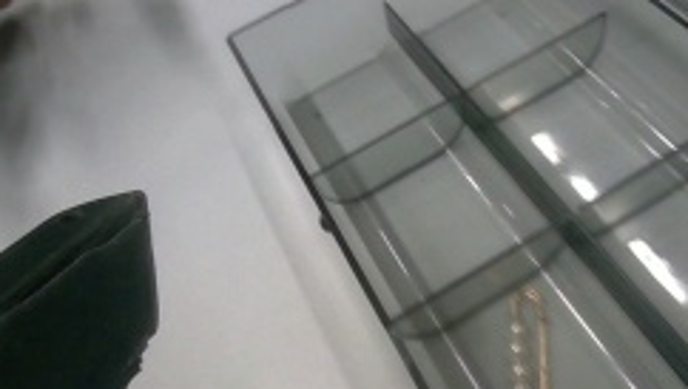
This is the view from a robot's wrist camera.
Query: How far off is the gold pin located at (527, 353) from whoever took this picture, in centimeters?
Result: 18 centimeters.
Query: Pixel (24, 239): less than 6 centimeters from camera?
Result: No.
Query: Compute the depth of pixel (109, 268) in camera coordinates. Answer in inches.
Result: 3 inches.
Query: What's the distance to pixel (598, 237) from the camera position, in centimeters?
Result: 19 centimeters.
